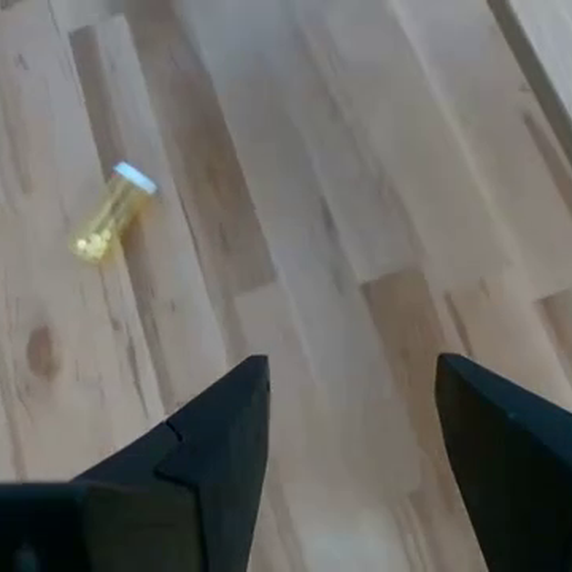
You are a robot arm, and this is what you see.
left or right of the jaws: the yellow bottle left
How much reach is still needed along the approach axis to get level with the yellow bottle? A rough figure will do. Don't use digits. twenty-two centimetres
